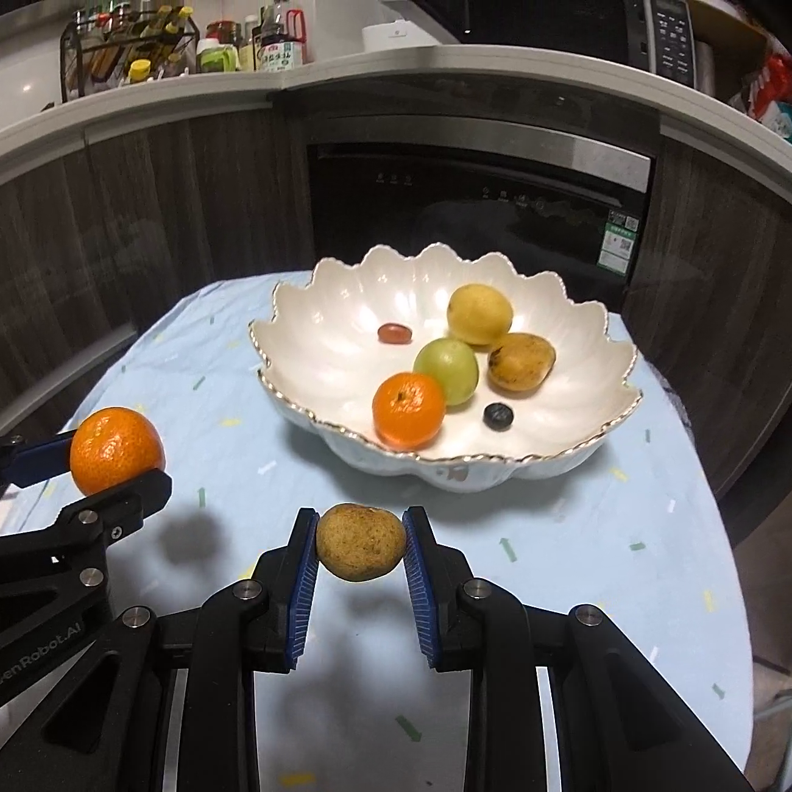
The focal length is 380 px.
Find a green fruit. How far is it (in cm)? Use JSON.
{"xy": [446, 362], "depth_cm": 24.6}
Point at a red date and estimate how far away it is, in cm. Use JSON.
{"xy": [393, 334], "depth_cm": 32.4}
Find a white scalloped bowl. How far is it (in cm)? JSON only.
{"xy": [306, 340], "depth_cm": 29.8}
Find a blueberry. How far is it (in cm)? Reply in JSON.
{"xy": [498, 416], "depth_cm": 24.7}
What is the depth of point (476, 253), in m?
0.524
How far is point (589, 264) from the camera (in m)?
0.414
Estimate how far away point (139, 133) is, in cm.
36.0
